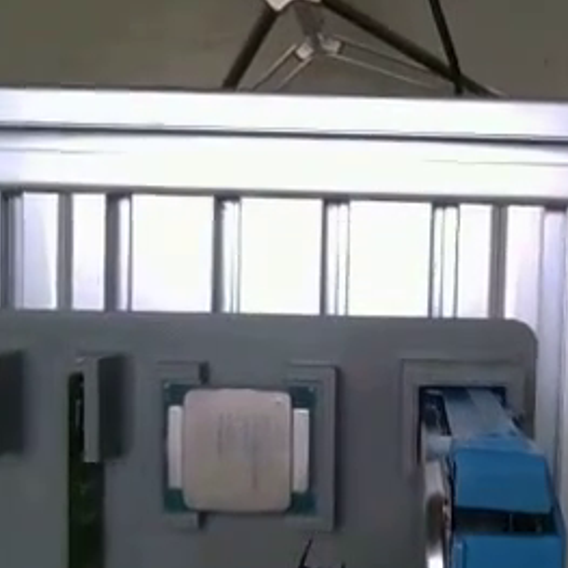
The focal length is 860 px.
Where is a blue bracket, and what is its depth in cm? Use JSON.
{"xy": [508, 523], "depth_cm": 15.9}
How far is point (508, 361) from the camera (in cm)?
30.0
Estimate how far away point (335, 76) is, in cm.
98.9
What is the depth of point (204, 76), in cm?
111.2
